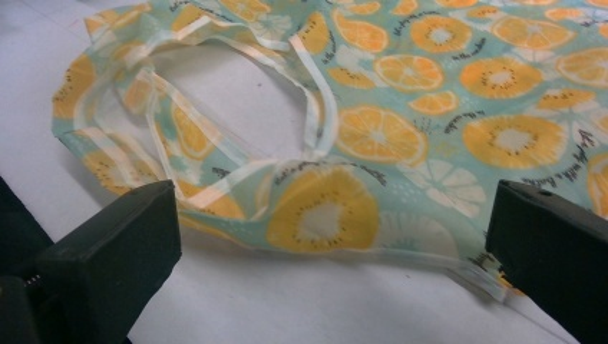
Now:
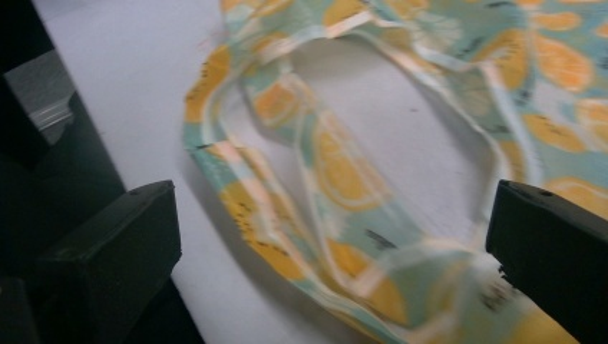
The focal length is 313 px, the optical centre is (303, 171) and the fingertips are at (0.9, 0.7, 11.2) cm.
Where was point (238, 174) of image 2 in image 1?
[99, 144]
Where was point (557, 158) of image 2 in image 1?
[353, 94]
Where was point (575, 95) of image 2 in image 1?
[376, 54]
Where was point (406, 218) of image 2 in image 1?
[235, 150]
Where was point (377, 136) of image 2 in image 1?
[230, 108]
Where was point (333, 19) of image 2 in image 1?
[181, 25]
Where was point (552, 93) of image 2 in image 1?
[354, 54]
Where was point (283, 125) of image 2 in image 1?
[145, 109]
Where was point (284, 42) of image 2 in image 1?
[142, 48]
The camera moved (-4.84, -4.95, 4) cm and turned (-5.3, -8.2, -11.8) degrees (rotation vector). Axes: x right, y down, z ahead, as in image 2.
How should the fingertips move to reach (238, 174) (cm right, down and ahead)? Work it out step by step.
In image 1: (99, 144)
Lens distortion: small
Corrected for the turn = (99, 144) rotated by (5.3, 8.2, 11.8) degrees = (166, 83)
Disparity in y = 83 − 174 = -91 px
Pixels from centre = 83 − 171 = -88 px
Depth = (focal length × move down − pixels from centre × move ahead) ÷ disparity = (313 × (-4.95) − (-88) × 4) ÷ (-91) = (-1549.35 − (-352)) ÷ (-91) = -1197.35 ÷ (-91) = 13.2 cm
Right of the camera = (x − centre x) × depth ÷ focal length = (238 − 303) × 13.2 ÷ 313 = -2.7 cm
Down from the camera = (y − centre y) × depth ÷ focal length = (174 − 171) × 13.2 ÷ 313 = 0.1 cm
Offset = (right, down, depth) − fingertips = (-2.7, 0.1, 13.2) − (0.9, 0.7, 11.2) = (-3.6, -0.6, 2.0) cm
Between the fingers? no
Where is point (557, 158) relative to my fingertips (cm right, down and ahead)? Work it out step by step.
In image 1: (353, 94)
Lens distortion: small
Corrected for the turn = (353, 94) rotated by (5.3, 8.2, 11.8) degrees = (421, 77)
Disparity in x = 421 − 557 = -136 px
Pixels from centre = 421 − 303 = 118 px
Depth = (focal length × move right − pixels from centre × move ahead) ÷ disparity = (313 × (-4.84) − 118 × 4) ÷ (-136) = (-1514.92 − 472) ÷ (-136) = -1986.92 ÷ (-136) = 14.6 cm
Right of the camera ≈ 12.0 cm
Down from the camera ≈ -0.6 cm
Offset = (right, down, depth) − fingertips = (12.0, -0.6, 14.6) − (0.9, 0.7, 11.2) = (11.1, -1.3, 3.4) cm
Between the fingers? no
